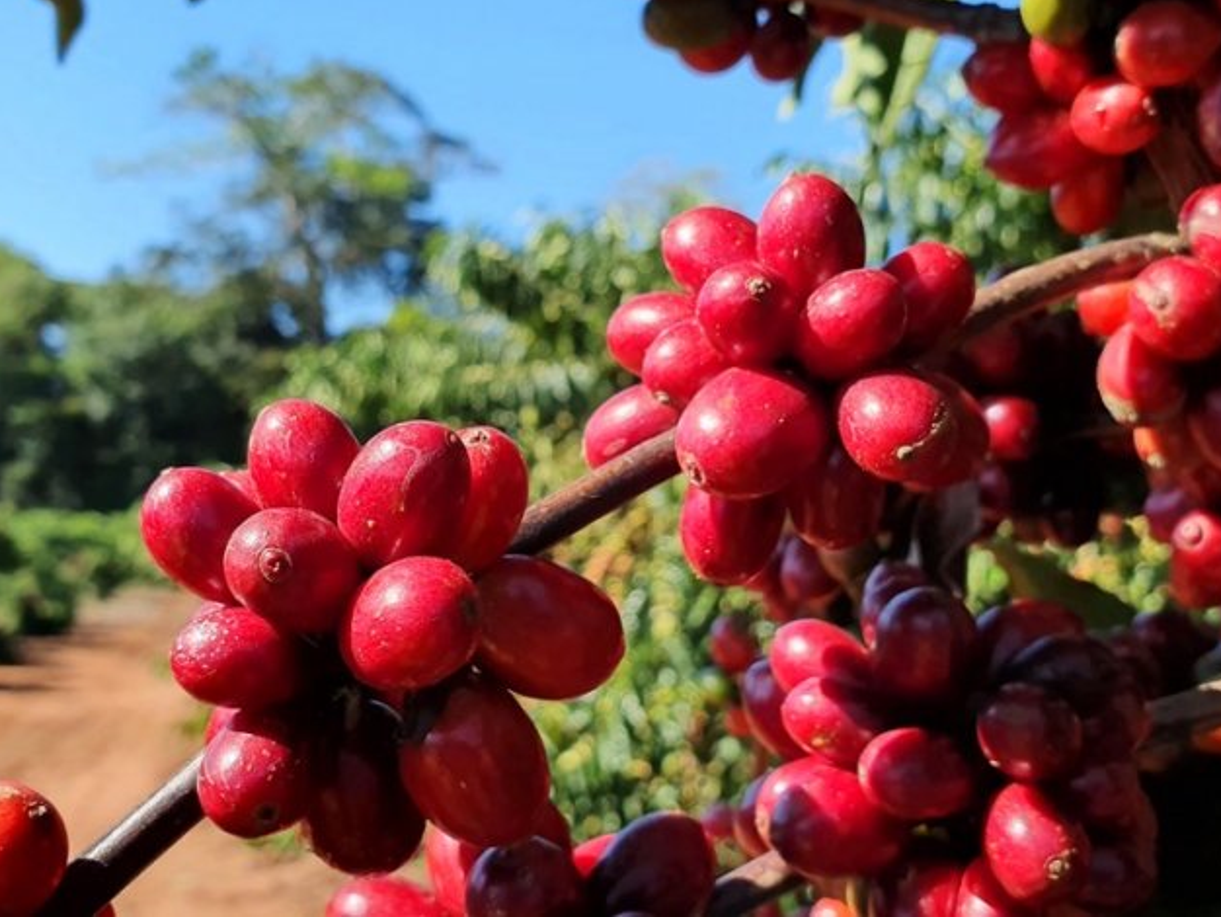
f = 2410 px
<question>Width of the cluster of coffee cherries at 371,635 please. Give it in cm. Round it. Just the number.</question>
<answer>4</answer>
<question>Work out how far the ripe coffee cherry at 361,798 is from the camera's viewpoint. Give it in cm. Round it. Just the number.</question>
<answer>21</answer>
